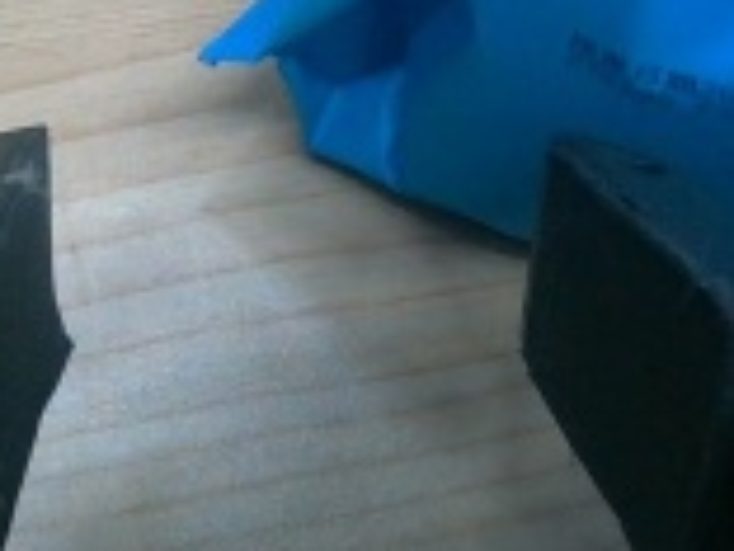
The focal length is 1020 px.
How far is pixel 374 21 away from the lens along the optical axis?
0.114 m

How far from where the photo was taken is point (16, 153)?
9.4 centimetres

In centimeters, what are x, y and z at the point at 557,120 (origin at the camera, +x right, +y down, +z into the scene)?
(1.8, -1.5, 10.2)

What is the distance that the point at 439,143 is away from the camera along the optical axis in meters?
0.120

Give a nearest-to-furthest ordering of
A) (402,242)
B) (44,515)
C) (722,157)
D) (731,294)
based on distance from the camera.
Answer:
(731,294) < (722,157) < (44,515) < (402,242)

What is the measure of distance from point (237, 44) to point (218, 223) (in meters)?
0.026

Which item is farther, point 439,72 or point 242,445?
point 242,445

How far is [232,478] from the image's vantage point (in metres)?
0.126

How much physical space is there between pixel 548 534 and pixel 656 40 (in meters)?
0.059

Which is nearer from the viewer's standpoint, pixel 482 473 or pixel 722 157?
pixel 722 157

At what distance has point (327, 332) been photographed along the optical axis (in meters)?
0.137

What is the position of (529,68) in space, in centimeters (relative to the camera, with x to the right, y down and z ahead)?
(1.5, -2.0, 10.1)

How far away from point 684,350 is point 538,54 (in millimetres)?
33

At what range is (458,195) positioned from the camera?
13.6 cm

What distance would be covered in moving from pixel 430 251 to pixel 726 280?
0.067 meters

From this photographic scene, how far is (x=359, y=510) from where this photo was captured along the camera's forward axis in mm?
126

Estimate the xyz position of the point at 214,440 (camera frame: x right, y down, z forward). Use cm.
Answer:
(-1.9, 2.0, 12.8)

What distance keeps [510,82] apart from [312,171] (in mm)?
49

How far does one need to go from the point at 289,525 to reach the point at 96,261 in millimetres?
43

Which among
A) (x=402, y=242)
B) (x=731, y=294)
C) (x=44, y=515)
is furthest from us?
(x=402, y=242)

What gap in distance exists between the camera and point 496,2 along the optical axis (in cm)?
11.1

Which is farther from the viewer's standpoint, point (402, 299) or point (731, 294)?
point (402, 299)

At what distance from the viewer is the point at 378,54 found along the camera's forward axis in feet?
0.407
